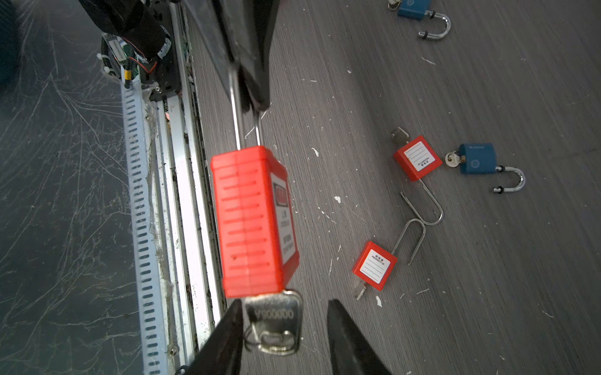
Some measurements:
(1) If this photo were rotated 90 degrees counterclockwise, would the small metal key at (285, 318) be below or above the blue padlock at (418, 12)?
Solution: below
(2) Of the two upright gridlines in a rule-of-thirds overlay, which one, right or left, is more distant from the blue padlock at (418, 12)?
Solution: left
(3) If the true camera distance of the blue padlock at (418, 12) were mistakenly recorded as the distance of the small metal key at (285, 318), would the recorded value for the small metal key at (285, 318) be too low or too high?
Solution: too high
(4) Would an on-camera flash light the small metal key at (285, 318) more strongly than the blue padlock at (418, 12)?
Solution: yes
